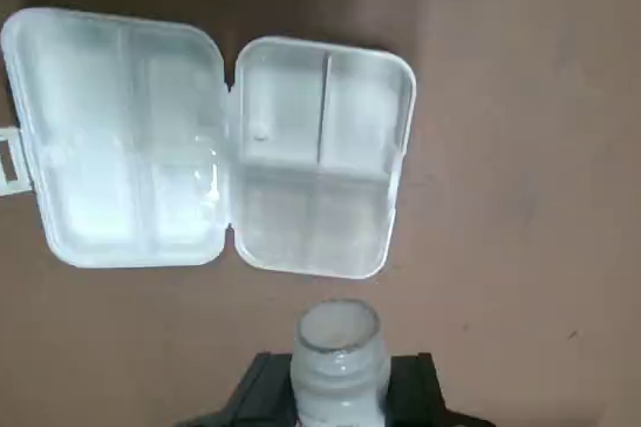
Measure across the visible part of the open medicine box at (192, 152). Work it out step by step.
Physical span ~ 15.4 cm
Opposite edges: (8, 130), (399, 178)
Span in the image = sqrt((399 - 8)**2 + (178 - 130)**2) = 394 px
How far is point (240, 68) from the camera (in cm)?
18.3
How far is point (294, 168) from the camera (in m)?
0.21
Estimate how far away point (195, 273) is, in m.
0.24
